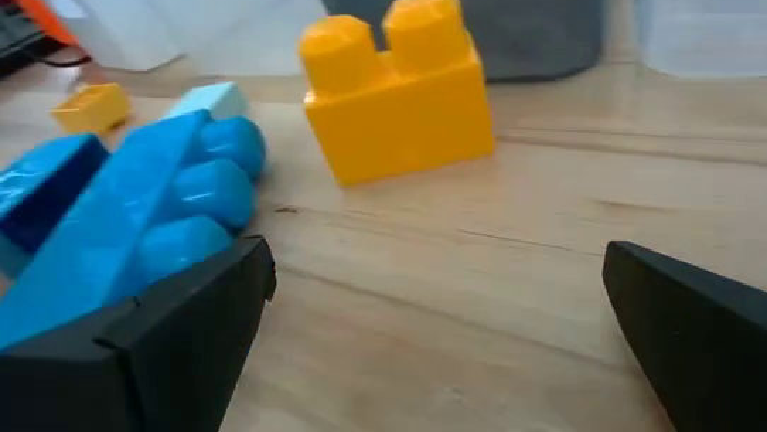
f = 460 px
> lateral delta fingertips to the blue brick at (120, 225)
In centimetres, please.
9.8 cm left
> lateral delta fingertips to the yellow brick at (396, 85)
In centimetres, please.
1.0 cm left
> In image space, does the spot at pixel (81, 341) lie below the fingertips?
yes
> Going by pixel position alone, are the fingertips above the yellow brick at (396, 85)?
no
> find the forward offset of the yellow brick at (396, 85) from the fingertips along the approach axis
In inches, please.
2.5 in
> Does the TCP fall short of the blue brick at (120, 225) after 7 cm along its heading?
no
